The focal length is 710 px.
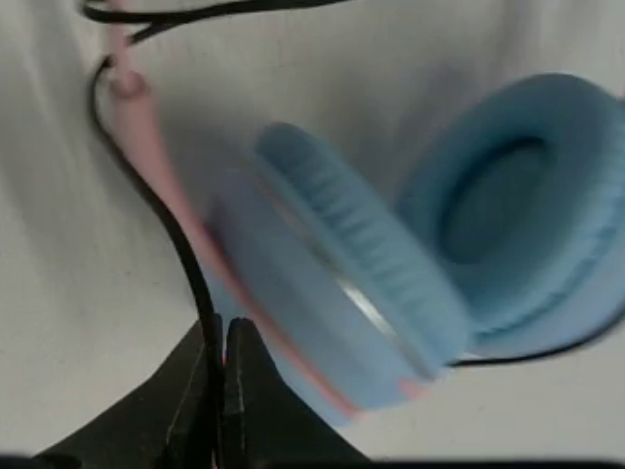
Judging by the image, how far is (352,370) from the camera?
18.0 centimetres

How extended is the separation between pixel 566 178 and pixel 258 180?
0.263 ft

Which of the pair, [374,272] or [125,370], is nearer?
[374,272]

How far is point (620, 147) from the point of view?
0.613 feet

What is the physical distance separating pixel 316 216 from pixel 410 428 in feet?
0.596

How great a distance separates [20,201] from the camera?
215 millimetres

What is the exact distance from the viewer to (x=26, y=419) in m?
0.241

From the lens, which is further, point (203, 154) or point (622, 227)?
point (203, 154)

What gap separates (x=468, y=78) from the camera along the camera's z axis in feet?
0.888

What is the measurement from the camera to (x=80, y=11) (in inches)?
7.99

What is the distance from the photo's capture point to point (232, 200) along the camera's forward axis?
7.36 inches

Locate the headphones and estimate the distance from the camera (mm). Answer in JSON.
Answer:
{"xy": [453, 241], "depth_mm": 217}

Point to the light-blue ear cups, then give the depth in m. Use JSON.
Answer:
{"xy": [526, 196], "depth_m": 0.203}

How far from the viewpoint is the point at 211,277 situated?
0.197m

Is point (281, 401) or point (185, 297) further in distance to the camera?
point (185, 297)

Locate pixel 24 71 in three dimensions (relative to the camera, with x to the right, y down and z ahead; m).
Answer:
(-0.085, -0.048, 0.202)

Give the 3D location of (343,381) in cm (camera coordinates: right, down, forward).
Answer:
(0.8, 3.8, 18.2)

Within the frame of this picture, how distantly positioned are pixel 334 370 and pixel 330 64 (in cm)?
11.2
